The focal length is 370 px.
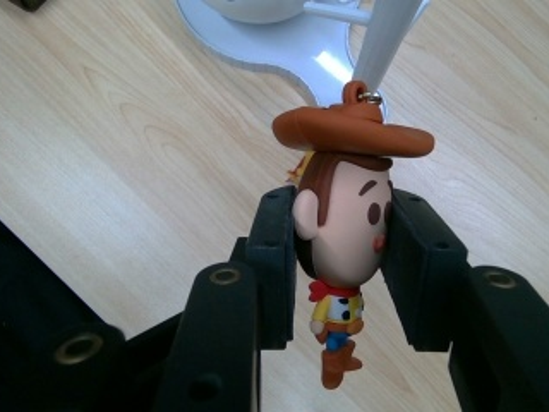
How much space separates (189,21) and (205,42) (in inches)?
0.91

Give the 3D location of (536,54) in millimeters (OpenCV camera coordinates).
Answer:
(242, -141, 322)

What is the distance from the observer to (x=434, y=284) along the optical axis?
0.075 metres

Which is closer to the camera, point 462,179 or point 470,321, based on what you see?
point 470,321

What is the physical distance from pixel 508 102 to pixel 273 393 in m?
0.330

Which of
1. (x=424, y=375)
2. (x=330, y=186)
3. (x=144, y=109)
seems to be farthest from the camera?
(x=144, y=109)

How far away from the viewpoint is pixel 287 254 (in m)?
0.082

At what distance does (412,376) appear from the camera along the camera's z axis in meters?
0.304

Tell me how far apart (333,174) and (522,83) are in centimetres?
33.0

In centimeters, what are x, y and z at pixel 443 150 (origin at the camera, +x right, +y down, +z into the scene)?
(15.1, -5.0, 31.9)

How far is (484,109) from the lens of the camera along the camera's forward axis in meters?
0.320

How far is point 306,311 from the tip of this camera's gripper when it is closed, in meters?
0.217

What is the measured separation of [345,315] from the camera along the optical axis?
0.095 m

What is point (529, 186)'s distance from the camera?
1.027 ft

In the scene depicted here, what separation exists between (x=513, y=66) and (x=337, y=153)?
32.9 cm

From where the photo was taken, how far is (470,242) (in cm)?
31.1

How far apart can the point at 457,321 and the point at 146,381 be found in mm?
60

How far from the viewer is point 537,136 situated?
31.6 centimetres

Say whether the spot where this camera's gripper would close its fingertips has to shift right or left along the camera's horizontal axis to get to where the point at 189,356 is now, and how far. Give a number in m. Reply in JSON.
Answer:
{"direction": "left", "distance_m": 0.032}

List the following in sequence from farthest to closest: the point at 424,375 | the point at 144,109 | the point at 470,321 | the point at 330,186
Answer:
the point at 144,109, the point at 424,375, the point at 330,186, the point at 470,321

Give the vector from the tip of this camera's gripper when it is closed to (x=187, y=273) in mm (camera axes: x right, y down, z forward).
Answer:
(-91, 48, 209)

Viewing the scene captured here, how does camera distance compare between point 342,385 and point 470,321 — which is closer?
point 470,321

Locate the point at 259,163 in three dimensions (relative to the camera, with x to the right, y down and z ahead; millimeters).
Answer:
(-12, -36, 325)

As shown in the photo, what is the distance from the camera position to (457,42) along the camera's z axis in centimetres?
32.6

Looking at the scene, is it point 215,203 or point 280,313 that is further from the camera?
point 215,203

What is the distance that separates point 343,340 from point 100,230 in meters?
0.282

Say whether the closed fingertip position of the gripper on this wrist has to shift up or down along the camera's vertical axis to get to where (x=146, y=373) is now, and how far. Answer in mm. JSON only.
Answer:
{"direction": "down", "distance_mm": 21}
